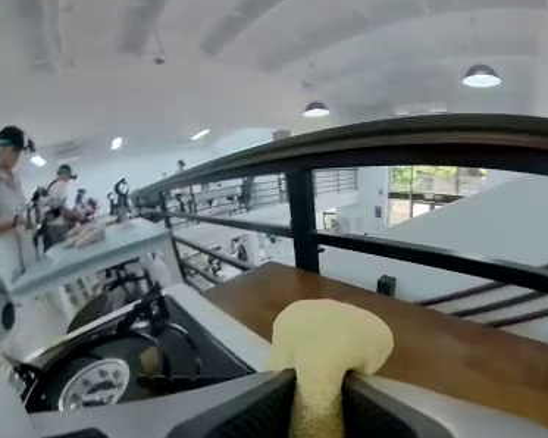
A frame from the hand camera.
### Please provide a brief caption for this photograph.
Gripper at work beside an upper-level railing

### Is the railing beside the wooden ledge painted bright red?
No, it is black.

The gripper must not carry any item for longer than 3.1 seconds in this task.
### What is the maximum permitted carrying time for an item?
3.1 seconds

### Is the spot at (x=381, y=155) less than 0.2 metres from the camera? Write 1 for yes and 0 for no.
0

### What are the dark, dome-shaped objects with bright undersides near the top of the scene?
They are lamps hanging from the ceiling.

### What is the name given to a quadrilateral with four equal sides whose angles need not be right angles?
Such a quadrilateral is called a rhombus.

